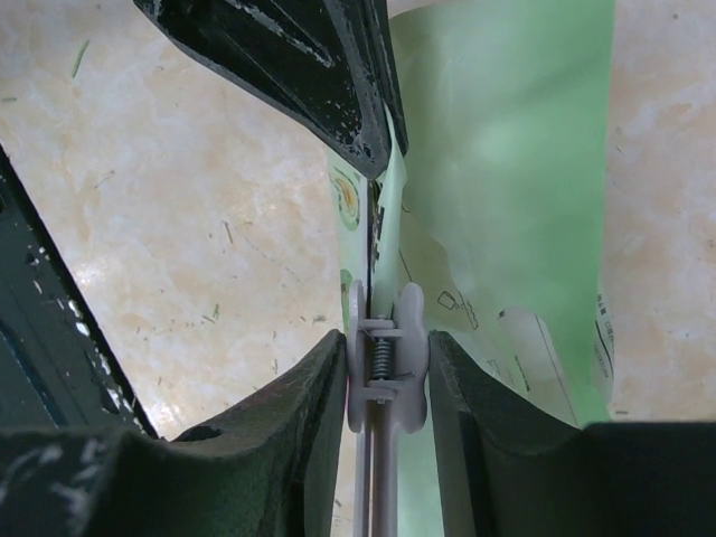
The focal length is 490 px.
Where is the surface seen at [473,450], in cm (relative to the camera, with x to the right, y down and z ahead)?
(1.7, 2.6, 6.8)

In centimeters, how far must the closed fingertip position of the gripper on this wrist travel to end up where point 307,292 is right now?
21.1

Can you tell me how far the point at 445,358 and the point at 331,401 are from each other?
29mm

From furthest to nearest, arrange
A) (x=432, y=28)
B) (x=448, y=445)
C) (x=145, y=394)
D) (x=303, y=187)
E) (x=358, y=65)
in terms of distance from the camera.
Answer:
(x=145, y=394) > (x=303, y=187) > (x=432, y=28) > (x=358, y=65) > (x=448, y=445)

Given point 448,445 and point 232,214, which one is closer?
point 448,445

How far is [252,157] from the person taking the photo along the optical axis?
336 mm

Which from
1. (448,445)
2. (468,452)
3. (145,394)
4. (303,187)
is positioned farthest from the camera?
(145,394)

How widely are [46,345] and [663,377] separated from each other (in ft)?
1.53

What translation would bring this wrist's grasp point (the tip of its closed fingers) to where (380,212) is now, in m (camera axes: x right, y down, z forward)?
(-0.003, -0.039, 0.006)

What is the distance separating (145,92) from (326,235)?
15.2 cm

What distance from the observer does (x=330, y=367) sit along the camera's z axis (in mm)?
114

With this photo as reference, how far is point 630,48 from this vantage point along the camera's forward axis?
0.28 m

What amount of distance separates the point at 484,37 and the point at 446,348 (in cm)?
10.7

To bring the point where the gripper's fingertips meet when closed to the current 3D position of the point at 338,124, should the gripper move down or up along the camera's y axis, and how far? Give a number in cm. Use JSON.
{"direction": "up", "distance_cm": 6.5}

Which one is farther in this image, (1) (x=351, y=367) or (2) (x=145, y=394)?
(2) (x=145, y=394)

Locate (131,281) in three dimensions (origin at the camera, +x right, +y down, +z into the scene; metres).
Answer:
(-0.166, 0.010, 0.373)

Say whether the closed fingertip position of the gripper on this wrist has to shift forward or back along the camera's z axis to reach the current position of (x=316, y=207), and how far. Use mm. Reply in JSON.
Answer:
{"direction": "forward", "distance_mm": 189}

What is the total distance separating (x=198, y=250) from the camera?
0.36 metres

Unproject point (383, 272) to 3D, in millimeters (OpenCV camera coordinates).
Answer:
(9, 1, 158)

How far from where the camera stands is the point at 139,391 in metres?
0.40

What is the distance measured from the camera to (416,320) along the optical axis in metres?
0.15

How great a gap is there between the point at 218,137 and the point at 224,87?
0.03 meters

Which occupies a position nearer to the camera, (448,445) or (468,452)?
(468,452)

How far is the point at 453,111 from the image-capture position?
17.2cm

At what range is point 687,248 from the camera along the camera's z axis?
30.6 centimetres

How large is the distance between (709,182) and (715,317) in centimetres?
9.5

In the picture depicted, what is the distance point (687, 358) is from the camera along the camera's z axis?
32.4cm
